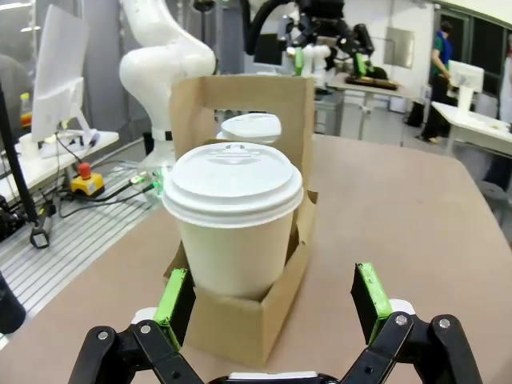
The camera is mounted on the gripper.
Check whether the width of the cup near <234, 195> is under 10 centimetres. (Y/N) Y.
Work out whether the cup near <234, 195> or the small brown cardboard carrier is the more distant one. The small brown cardboard carrier.
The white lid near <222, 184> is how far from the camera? 15.8 centimetres.
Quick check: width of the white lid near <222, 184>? 8.1 centimetres.
